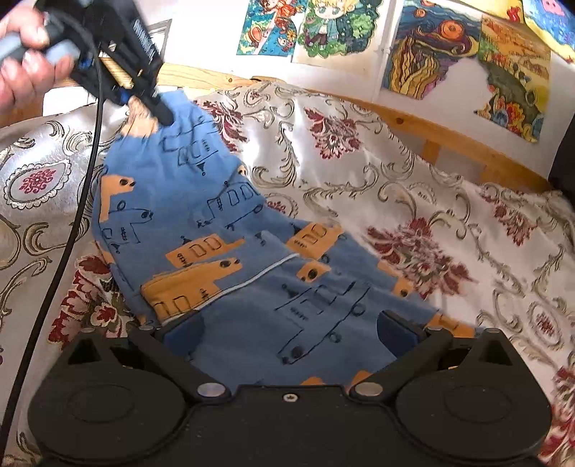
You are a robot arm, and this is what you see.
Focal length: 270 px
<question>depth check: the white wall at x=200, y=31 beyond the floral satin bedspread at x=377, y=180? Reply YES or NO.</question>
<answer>YES.</answer>
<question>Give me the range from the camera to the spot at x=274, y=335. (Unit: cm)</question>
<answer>16.3 centimeters.</answer>
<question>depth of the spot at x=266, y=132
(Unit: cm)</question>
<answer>45.1 centimeters.</answer>
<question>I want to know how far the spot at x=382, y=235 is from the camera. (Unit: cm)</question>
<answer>35.2 centimeters.</answer>
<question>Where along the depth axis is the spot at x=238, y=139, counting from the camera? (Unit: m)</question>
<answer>0.393 meters.</answer>
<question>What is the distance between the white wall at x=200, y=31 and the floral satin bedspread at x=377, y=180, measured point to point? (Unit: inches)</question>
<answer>42.5 inches.</answer>
